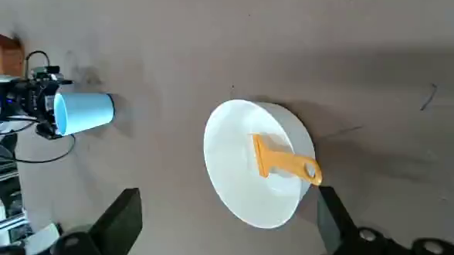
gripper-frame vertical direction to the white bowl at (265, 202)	down
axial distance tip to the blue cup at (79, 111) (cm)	35
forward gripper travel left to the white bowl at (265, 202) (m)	0.13
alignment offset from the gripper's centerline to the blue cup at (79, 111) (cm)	left: 28; down: 3
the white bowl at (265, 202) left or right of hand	right
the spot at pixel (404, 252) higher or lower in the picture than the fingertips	lower
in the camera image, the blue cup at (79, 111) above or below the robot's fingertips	above
